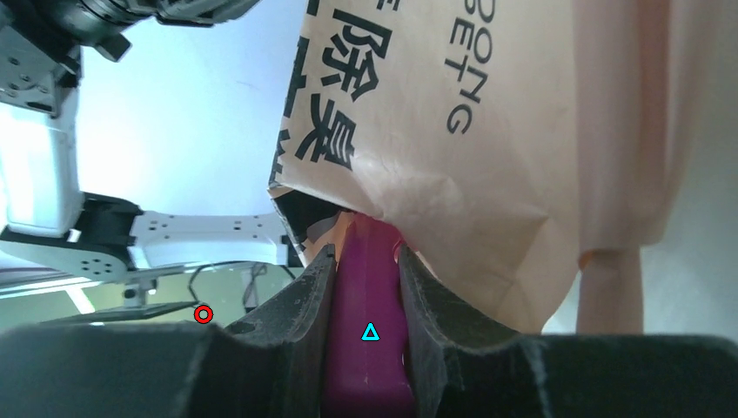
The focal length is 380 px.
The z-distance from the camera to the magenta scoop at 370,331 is 3.9 inches.
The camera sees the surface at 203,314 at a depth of 39.4 inches.
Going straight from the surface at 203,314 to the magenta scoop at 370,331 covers 40.9 inches.
